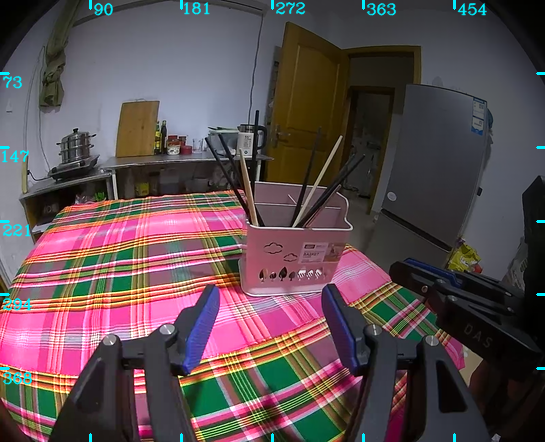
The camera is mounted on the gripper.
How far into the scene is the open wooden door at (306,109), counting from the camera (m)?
1.522 m.
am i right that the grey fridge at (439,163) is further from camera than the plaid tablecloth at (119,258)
Yes.
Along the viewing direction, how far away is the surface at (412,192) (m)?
0.889 m.
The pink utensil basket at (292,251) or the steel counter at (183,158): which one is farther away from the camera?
The steel counter.
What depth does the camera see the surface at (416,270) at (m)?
0.131 m.
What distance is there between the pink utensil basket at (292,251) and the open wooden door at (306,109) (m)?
1.674 m.
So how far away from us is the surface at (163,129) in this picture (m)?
1.309 m.
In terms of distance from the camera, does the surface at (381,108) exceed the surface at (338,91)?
Yes.
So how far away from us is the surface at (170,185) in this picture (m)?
1.463 m.
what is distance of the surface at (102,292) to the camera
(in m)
0.230 m.
